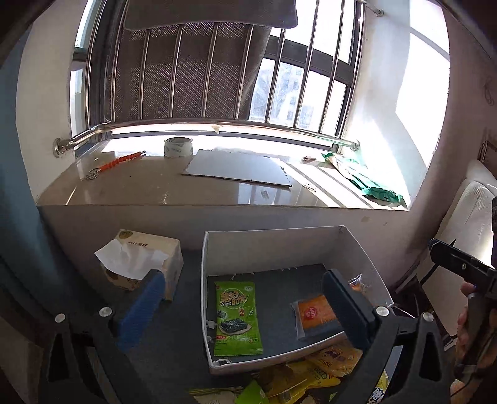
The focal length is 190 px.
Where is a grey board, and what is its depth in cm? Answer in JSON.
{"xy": [239, 168], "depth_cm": 52.3}
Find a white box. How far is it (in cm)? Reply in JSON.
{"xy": [273, 245], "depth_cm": 34.9}
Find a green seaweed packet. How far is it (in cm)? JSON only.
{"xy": [238, 319], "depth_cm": 28.8}
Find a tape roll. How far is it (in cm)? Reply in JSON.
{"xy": [178, 146], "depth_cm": 53.5}
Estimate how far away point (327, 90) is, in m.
0.63
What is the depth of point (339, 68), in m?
0.62
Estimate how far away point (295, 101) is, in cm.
67.3
